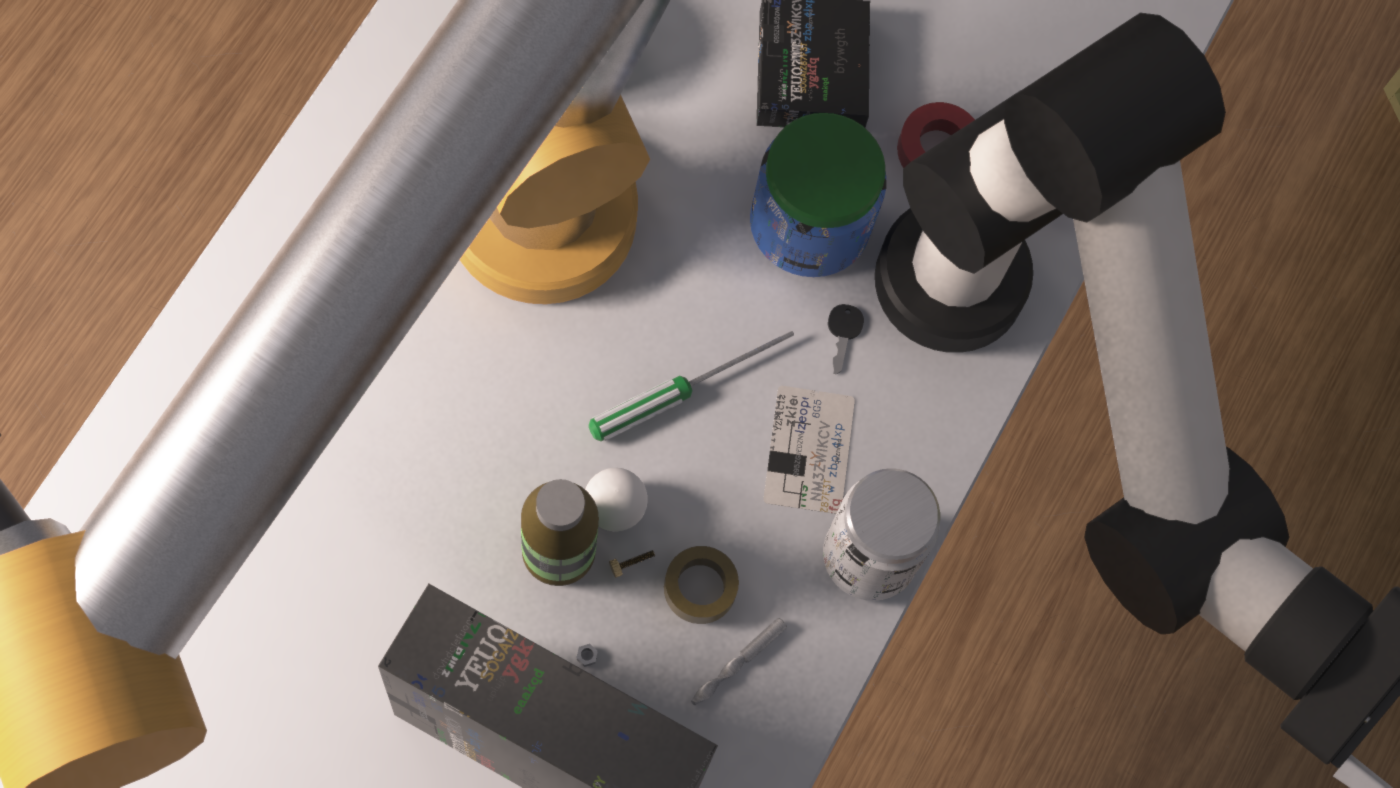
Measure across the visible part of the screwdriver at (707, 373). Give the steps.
True size ≈ 15.9 cm
Edge pixels: (591, 432), (792, 332)
Size in pixels = √((792 − 591)² + (432 − 332)²) = 225 px
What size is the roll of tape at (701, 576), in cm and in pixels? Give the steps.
True size ≈ 5.2 cm
Edge pixels: (701, 546), (701, 623)
Size in pixels = 623 − 546 = 77 px
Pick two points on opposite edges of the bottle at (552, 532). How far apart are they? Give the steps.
True size ≈ 4.8 cm
Edge pixels: (521, 532), (597, 532)
Size in pixels = 597 − 521 = 76 px
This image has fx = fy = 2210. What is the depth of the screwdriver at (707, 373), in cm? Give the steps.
Distance = focal length × true size ÷ size in pixels = 2210 × 15.9 ÷ 225 = 156.2 cm
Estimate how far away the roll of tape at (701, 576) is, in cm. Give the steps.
Distance = focal length × true size ÷ size in pixels = 2210 × 5.2 ÷ 77 = 149.2 cm
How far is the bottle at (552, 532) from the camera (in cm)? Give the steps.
Distance = focal length × true size ÷ size in pixels = 2210 × 4.8 ÷ 76 = 139.6 cm
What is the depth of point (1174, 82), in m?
1.193
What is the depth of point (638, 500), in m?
1.465
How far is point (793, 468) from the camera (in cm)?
151.7
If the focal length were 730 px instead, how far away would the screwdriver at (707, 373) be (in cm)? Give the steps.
Distance = focal length × true size ÷ size in pixels = 730 × 15.9 ÷ 225 = 51.6 cm
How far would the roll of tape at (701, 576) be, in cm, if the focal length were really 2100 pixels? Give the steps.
Distance = focal length × true size ÷ size in pixels = 2100 × 5.2 ÷ 77 = 141.8 cm
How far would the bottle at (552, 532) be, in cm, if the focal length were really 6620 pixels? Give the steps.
Distance = focal length × true size ÷ size in pixels = 6620 × 4.8 ÷ 76 = 418.1 cm
